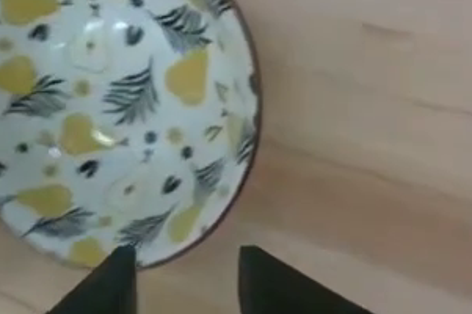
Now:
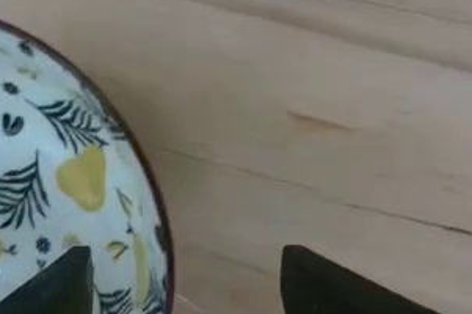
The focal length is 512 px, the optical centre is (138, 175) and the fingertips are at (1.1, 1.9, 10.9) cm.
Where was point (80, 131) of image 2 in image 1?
[188, 35]
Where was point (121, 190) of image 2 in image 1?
[219, 81]
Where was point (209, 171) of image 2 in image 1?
[293, 77]
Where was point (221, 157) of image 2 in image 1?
[305, 62]
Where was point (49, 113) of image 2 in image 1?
[164, 22]
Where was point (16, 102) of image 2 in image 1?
[139, 15]
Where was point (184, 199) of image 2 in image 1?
[274, 98]
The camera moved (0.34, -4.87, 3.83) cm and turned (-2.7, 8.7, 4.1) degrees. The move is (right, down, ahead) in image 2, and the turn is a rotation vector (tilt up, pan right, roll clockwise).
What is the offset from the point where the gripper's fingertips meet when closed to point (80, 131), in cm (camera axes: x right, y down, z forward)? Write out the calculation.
In image 1: (188, 35)
Lens distortion: small
With the camera's turn undone = (188, 35) rotated by (2.7, -8.7, -4.1) degrees = (99, 8)
Shift in y = 8 − 131 = -123 px
Pixels from centre = 8 − 175 = -167 px
Depth = (focal length × move down − pixels from centre × move ahead) ÷ shift = (512 × (-4.87) − (-167) × 3.83) ÷ (-123) = (-2493.44 − (-639.61)) ÷ (-123) = -1853.83 ÷ (-123) = 15.1 cm
Right of the camera = (x − centre x) × depth ÷ focal length = (80 − 138) × 15.1 ÷ 512 = -1.7 cm
Down from the camera = (y − centre y) × depth ÷ focal length = (131 − 175) × 15.1 ÷ 512 = -1.3 cm
Offset = (right, down, depth) − fingertips = (-1.7, -1.3, 15.1) − (1.1, 1.9, 10.9) = (-2.8, -3.2, 4.2) cm
Between the fingers? no
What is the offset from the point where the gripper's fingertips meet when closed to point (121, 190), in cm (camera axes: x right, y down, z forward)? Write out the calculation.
In image 1: (219, 81)
Lens distortion: small
With the camera's turn undone = (219, 81) rotated by (2.7, -8.7, -4.1) degrees = (133, 54)
Shift in y = 54 − 190 = -136 px
Pixels from centre = 54 − 175 = -121 px
Depth = (focal length × move down − pixels from centre × move ahead) ÷ shift = (512 × (-4.87) − (-121) × 3.83) ÷ (-136) = (-2493.44 − (-463.43)) ÷ (-136) = -2030.01 ÷ (-136) = 14.9 cm
Right of the camera = (x − centre x) × depth ÷ focal length = (121 − 138) × 14.9 ÷ 512 = -0.5 cm
Down from the camera = (y − centre y) × depth ÷ focal length = (190 − 175) × 14.9 ÷ 512 = 0.4 cm
Offset = (right, down, depth) − fingertips = (-0.5, 0.4, 14.9) − (1.1, 1.9, 10.9) = (-1.6, -1.5, 4.0) cm
Between the fingers? no
